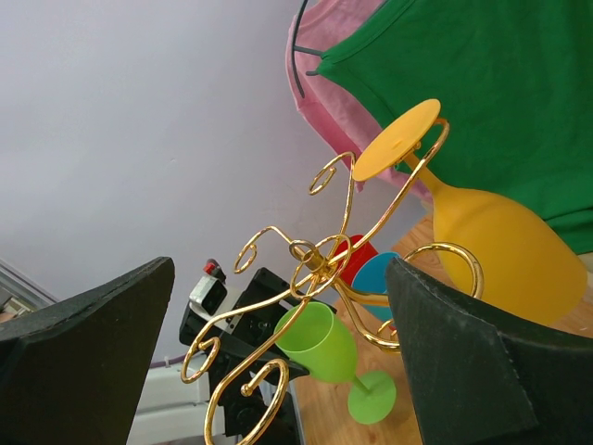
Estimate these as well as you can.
left or right from the jaws to the green garment at pixel (505, 64): right
the gold rack at pixel (326, 268) depth along approach from the gripper tips: 5.5cm
the gold rack at pixel (326, 268) side relative to gripper (left/right): right
approach-axis distance from the fingertips to the green garment at pixel (505, 64): 34.7cm
